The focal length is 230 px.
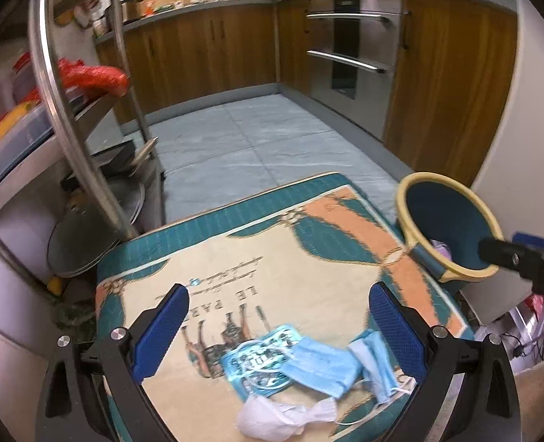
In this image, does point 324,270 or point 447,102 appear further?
point 447,102

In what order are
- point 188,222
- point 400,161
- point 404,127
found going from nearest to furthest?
point 188,222 < point 404,127 < point 400,161

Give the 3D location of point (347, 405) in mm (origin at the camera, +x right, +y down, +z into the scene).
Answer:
(81, 201, 174)

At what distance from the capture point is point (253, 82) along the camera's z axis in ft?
4.559

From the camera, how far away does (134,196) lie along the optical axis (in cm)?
44.8

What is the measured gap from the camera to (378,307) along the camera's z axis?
0.094 m

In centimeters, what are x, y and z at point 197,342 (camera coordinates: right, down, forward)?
(-9.3, 14.8, 23.8)

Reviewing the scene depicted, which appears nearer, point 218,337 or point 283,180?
point 218,337

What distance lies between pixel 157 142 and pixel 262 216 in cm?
107.9

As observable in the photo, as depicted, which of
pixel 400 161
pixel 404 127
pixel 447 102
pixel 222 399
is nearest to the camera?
pixel 222 399

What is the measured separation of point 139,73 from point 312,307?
62.32 inches

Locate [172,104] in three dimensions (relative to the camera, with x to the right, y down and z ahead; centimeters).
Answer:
(-68.6, -79.7, 128.2)

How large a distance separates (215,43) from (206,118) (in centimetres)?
53.6

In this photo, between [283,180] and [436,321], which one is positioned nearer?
[436,321]

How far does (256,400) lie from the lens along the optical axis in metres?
0.160

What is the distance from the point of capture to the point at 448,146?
0.481m

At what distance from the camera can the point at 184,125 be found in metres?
1.231

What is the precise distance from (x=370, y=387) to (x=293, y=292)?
0.160 metres

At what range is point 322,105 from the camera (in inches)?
41.92

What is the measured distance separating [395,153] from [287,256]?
659 millimetres

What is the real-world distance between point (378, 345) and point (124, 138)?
1.719 metres

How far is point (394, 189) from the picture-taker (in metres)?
0.742

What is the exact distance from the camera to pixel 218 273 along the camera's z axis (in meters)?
0.305
